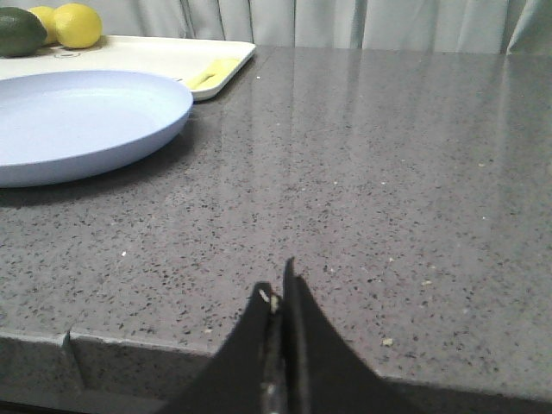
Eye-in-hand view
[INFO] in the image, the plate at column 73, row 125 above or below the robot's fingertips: Above
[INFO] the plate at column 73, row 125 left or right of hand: Left
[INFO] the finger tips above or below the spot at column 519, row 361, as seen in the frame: Above
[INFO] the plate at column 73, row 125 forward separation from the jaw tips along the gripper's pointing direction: 29.2 centimetres
